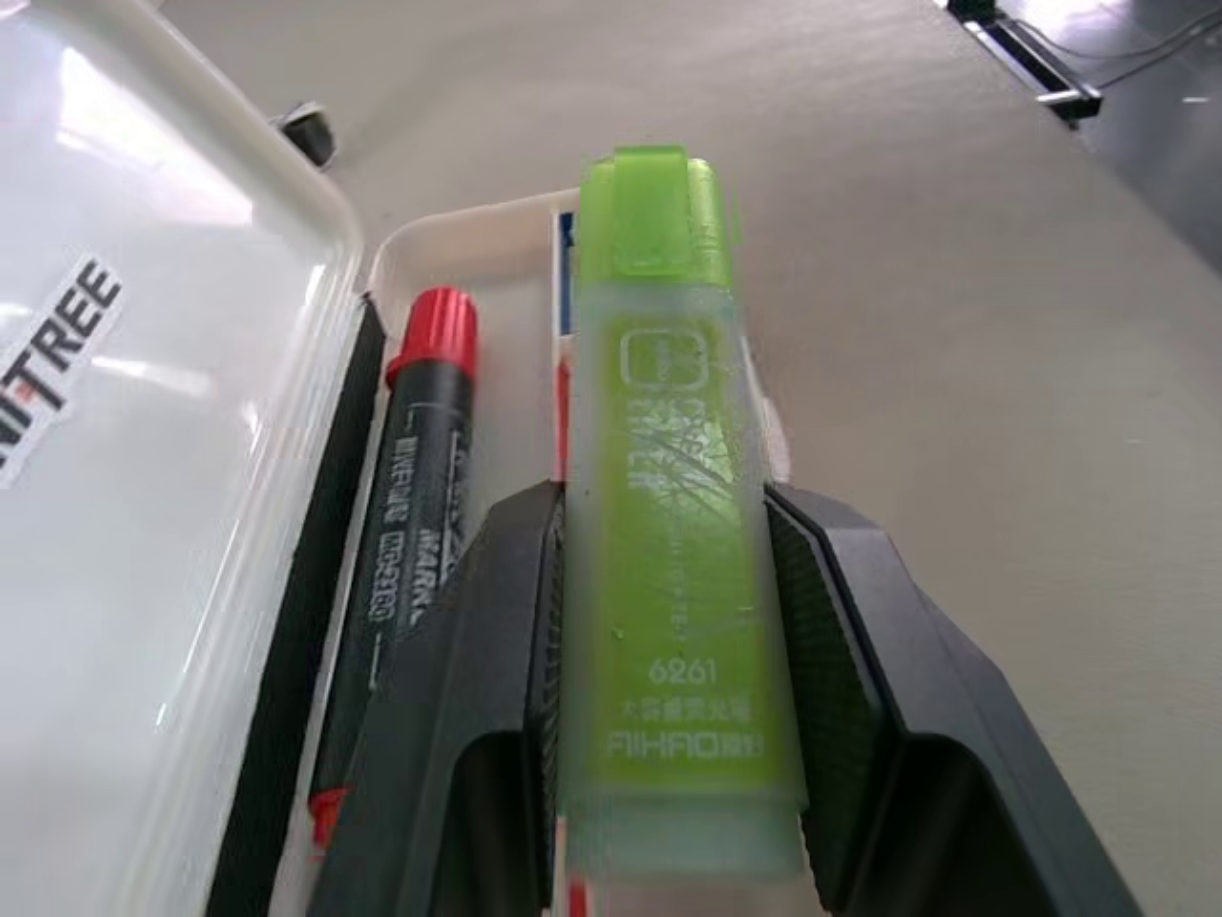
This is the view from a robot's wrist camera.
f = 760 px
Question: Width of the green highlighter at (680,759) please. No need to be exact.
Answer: 0.02 m

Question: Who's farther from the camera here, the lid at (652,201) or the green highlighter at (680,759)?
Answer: the lid

